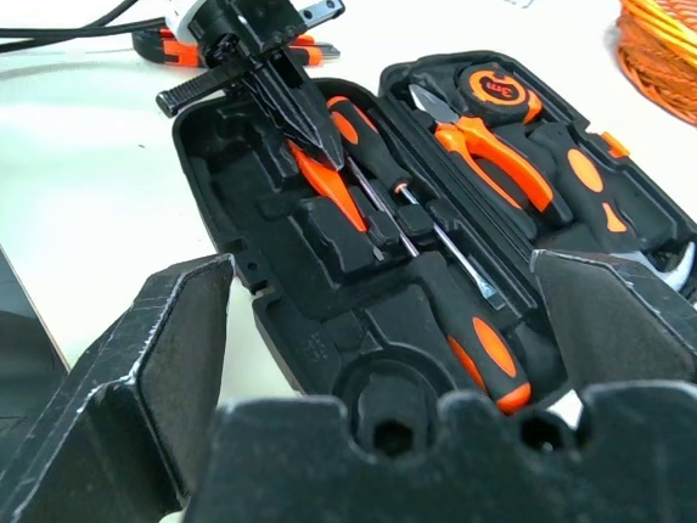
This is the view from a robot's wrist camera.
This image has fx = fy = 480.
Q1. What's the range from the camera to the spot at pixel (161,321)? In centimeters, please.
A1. 6.6 cm.

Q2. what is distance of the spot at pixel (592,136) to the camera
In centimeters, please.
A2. 34.8 cm.

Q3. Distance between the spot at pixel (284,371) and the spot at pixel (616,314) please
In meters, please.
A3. 0.183 m.

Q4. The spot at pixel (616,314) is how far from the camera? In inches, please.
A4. 2.9 in.

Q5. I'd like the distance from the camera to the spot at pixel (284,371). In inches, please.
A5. 9.2 in.

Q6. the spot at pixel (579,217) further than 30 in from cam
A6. No.

